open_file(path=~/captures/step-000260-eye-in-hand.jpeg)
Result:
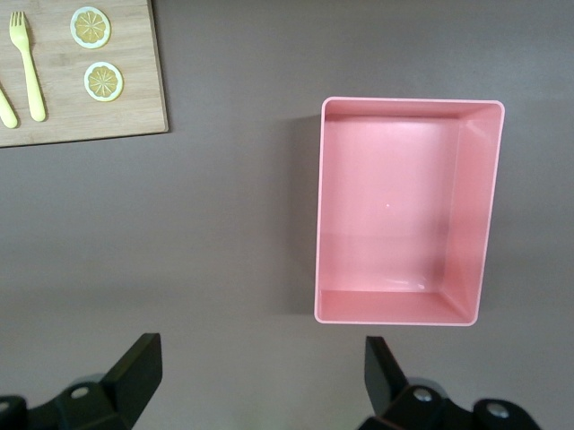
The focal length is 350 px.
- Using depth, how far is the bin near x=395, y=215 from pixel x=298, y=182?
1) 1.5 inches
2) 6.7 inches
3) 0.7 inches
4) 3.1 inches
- 2
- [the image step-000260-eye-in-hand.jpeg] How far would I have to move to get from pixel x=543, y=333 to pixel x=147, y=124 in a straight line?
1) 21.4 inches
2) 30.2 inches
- 2
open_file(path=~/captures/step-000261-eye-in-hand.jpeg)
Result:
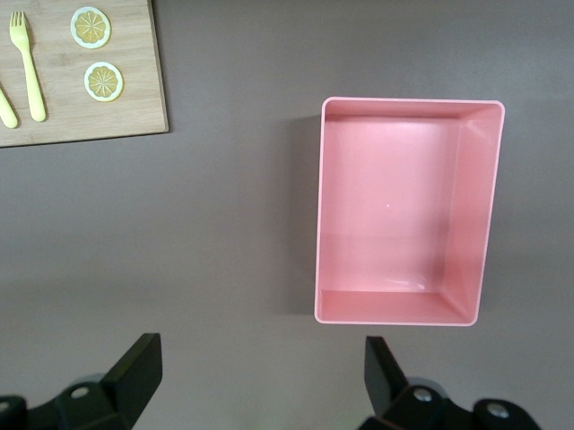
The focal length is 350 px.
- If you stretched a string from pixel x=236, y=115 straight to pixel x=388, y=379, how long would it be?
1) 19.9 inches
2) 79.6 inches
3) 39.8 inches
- 1
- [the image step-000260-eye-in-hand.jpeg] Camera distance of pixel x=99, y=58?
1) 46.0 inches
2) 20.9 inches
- 2
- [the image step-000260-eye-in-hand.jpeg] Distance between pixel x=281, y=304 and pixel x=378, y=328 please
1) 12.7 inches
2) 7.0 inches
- 2
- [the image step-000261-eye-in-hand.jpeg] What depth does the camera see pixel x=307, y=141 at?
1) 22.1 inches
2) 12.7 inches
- 1
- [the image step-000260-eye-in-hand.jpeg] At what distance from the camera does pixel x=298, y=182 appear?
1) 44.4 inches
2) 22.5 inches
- 2
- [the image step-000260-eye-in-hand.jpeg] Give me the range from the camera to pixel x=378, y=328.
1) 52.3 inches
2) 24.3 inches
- 2
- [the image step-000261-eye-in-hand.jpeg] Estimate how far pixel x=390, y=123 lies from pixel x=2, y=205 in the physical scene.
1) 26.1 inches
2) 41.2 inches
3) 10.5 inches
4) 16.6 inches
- 1
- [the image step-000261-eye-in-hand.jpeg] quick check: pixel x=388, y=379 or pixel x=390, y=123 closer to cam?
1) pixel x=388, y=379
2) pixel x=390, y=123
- 1
